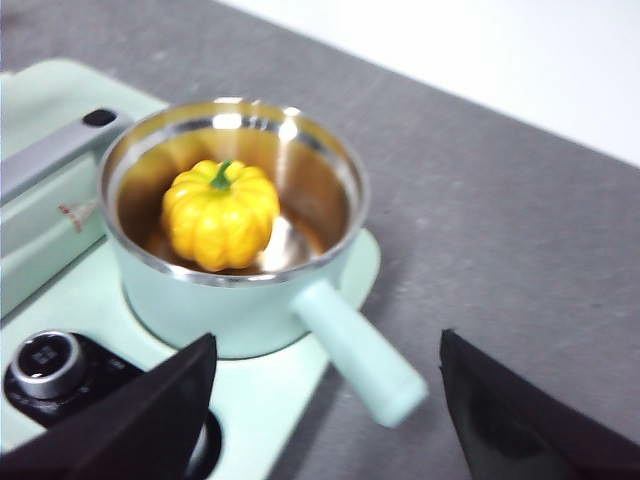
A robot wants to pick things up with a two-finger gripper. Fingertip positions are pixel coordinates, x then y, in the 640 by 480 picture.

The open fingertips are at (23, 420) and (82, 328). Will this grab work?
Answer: No

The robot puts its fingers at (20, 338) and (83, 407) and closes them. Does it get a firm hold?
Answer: Yes

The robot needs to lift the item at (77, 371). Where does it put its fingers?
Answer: [[0, 403], [103, 341]]

